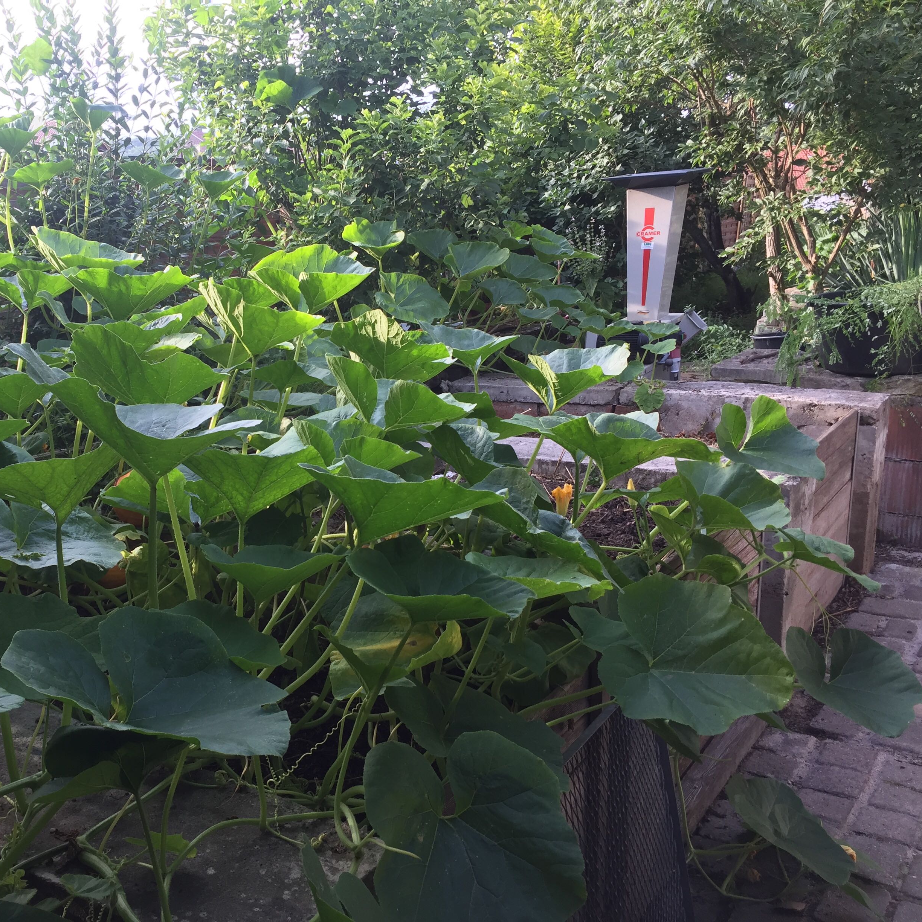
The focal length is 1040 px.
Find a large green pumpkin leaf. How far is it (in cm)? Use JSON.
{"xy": [145, 427], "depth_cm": 146.1}
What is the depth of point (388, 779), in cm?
148.6
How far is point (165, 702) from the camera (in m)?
1.353
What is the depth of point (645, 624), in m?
1.746
